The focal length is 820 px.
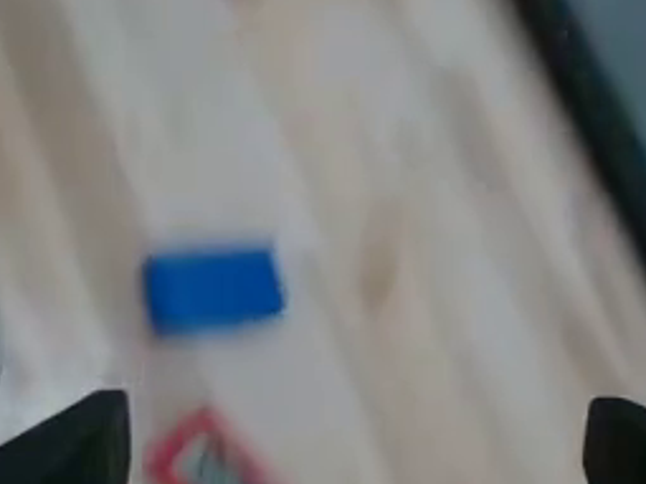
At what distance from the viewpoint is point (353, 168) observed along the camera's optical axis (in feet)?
1.501

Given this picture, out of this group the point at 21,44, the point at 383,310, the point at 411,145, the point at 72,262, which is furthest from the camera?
the point at 411,145

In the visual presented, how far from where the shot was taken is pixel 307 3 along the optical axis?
48.7 centimetres

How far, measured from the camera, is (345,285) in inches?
16.72

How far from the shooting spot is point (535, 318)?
0.484 metres

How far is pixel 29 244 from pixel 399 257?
19.6 cm

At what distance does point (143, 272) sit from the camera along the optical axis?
362 millimetres

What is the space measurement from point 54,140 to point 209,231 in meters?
0.083

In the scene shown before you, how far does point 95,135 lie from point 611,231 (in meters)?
0.343

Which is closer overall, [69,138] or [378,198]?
[69,138]

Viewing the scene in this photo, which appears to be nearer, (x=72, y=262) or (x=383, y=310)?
(x=72, y=262)

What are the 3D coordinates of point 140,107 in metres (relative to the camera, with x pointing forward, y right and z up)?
(0.403, -0.090, 0.066)

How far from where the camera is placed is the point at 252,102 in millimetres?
438

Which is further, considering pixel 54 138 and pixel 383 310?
pixel 383 310

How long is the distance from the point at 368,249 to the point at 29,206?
177mm

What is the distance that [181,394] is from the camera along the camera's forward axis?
357 mm

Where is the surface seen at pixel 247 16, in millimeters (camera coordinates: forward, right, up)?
(459, -43, 124)

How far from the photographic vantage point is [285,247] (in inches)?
16.31

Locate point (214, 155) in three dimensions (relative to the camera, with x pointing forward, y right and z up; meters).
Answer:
(0.413, -0.055, 0.043)

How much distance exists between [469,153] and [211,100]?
0.170m

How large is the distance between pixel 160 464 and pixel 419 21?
33.1cm

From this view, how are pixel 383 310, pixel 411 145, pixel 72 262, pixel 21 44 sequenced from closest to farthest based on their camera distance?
pixel 72 262 → pixel 21 44 → pixel 383 310 → pixel 411 145

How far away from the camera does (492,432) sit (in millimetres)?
437
